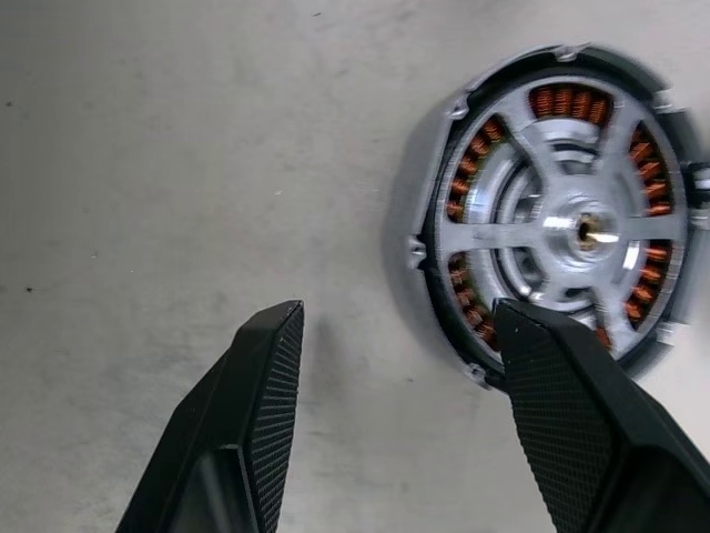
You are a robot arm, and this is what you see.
Taking 0.1 m as the threshold, is pixel (x=279, y=374) beyond it from the camera? Return a boolean.
False
From this vantage point, how far off is pixel (x=627, y=247) (meters)? Answer in a sentence.
In this image, the depth of pixel (x=627, y=247) is roughly 0.12 m.
dist pixel (x=279, y=374) to pixel (x=158, y=310) (meters)? Answer in a sentence.
Between pixel (x=279, y=374) and pixel (x=158, y=310), the distance is 0.05 m.
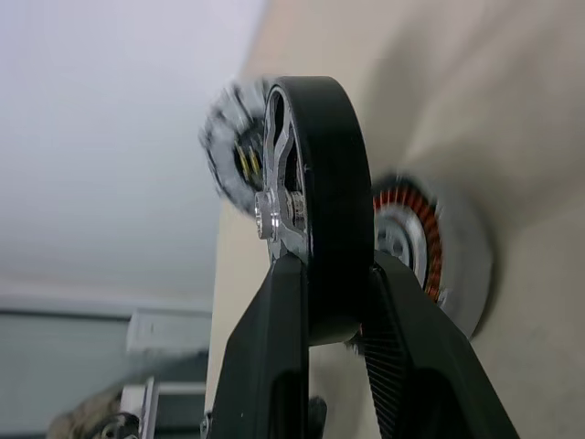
Taking 0.1 m as the threshold, is pixel (x=359, y=155) beyond it from the camera? Return a boolean.
False
From this vantage point, how far off is pixel (x=554, y=117) (meters)? Answer in a sentence.
In this image, the depth of pixel (x=554, y=117) is roughly 0.12 m.
dist pixel (x=359, y=155) to pixel (x=389, y=69) (meters)? Answer in a sentence.
Between pixel (x=359, y=155) and pixel (x=389, y=69), the distance is 0.17 m.
